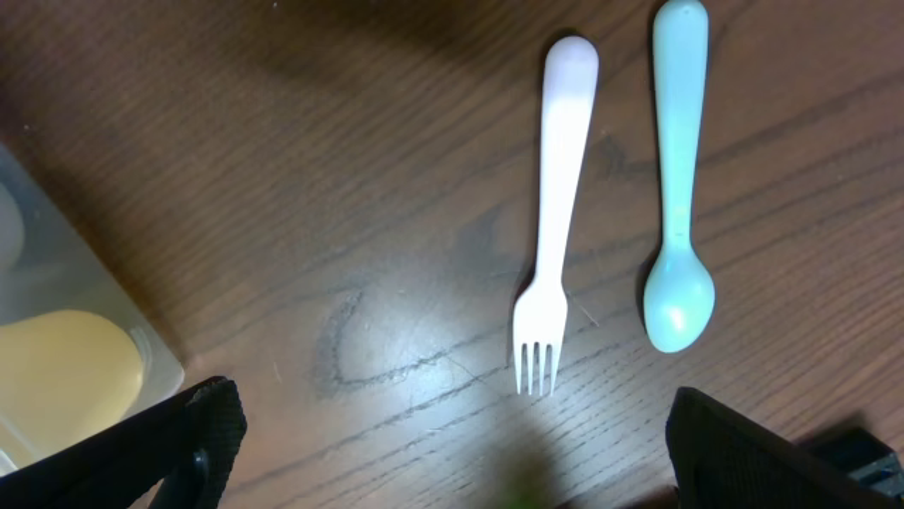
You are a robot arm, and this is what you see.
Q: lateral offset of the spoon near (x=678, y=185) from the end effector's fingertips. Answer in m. 0.102 m to the right
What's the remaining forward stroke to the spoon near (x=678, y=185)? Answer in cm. approximately 12.6 cm
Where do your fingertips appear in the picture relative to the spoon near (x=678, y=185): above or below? below
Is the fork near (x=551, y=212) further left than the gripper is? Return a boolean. false
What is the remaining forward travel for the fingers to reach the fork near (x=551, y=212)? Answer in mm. approximately 121 mm
